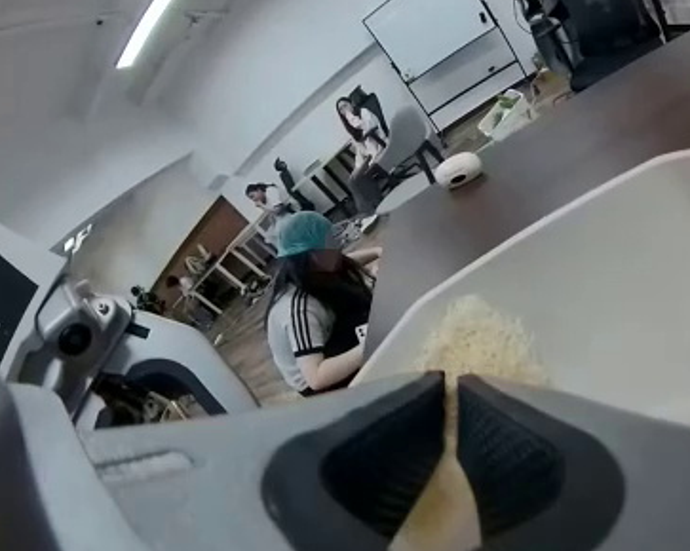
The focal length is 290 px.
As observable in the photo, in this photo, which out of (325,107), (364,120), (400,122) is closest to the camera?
(400,122)

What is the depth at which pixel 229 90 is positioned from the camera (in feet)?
11.517

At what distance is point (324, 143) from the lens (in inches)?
141.22

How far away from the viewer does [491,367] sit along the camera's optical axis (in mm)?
107

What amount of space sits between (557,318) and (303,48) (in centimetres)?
396.8

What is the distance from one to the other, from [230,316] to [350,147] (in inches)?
126.36

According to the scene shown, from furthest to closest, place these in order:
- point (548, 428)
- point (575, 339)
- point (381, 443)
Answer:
point (575, 339) → point (381, 443) → point (548, 428)

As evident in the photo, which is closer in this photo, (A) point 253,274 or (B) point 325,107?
(B) point 325,107

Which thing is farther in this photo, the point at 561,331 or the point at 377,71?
the point at 377,71

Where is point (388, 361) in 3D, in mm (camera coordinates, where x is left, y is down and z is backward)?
(-18, 38, -127)

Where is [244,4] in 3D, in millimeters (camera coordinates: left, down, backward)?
(1525, -3189, -2785)

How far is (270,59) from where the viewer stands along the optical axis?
312.5cm

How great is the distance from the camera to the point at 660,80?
163 mm

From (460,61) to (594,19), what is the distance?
1998mm

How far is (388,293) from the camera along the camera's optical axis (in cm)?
34.5

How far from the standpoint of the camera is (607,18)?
744 millimetres

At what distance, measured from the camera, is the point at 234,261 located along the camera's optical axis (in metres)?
4.676

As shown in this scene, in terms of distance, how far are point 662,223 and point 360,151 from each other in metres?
2.998

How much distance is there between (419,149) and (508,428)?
1.464 m

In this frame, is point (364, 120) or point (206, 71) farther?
point (206, 71)

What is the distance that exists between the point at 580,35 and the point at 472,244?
1917 mm

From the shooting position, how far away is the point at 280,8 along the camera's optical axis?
272.2 centimetres

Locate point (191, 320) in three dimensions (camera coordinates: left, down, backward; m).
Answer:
(2.629, 0.783, -5.039)
